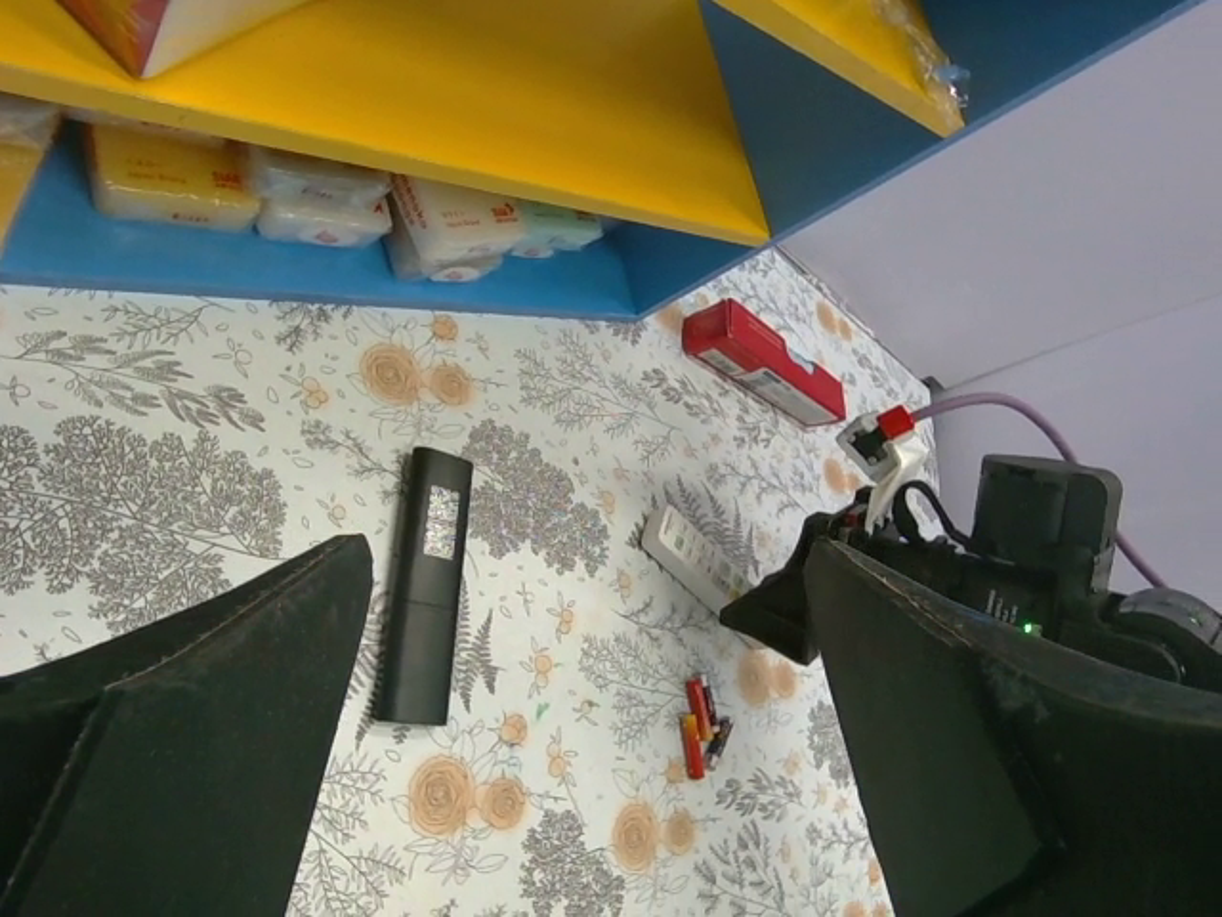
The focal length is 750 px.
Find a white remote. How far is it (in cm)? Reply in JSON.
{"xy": [673, 539], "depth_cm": 54.4}
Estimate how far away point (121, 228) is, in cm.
35.2
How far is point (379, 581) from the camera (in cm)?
40.5
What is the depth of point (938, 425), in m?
1.039
